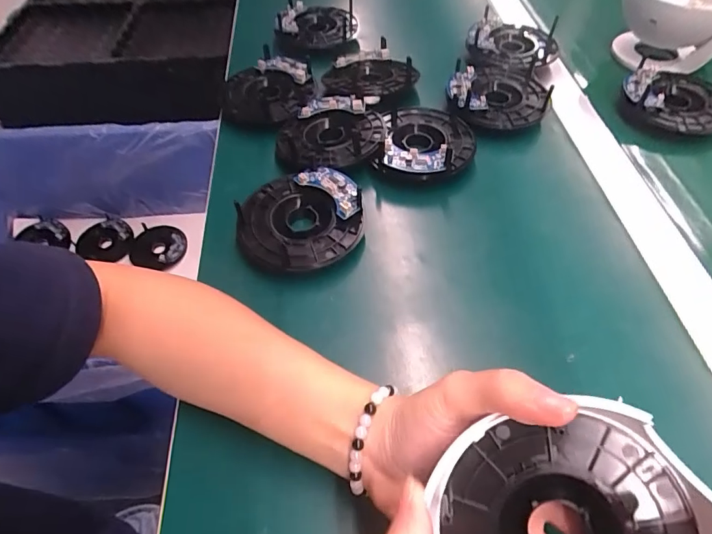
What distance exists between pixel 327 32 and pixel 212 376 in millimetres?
470

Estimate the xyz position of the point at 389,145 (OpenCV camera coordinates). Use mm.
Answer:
(29, -106, 391)

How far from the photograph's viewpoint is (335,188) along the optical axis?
0.365 m

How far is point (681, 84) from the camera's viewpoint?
0.480m

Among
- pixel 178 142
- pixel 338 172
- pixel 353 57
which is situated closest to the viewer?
pixel 338 172

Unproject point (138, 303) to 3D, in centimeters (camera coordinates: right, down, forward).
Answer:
(-12.8, 2.1, 26.0)

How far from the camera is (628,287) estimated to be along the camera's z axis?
32.5 centimetres

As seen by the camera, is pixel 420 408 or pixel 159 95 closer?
pixel 420 408

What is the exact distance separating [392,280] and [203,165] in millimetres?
542

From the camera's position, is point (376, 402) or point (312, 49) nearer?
point (376, 402)

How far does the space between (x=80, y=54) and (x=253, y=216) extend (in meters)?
0.824

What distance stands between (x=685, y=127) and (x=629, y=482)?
39.3 cm

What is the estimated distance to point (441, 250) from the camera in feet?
1.172

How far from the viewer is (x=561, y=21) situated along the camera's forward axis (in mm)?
1358

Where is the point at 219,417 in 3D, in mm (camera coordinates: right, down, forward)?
(-82, 90, 265)

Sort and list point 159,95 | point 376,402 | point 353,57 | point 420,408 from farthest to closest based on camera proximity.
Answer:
1. point 159,95
2. point 353,57
3. point 376,402
4. point 420,408

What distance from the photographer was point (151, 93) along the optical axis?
851 mm

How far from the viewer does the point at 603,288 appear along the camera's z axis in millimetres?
326

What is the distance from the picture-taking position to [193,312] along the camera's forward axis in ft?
0.854

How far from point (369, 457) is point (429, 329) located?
12.5cm

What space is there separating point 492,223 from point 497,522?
239 millimetres

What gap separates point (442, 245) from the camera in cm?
36.0

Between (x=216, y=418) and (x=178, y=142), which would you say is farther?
(x=178, y=142)
